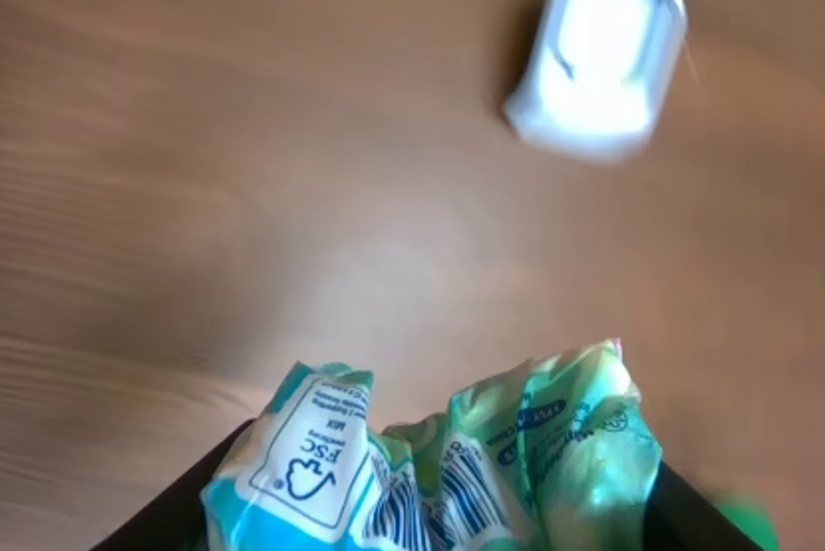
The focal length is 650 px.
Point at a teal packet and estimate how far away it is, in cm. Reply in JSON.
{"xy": [494, 494], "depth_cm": 8.2}
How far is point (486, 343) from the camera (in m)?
0.47
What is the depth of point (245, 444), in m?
0.08
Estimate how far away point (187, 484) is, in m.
0.07
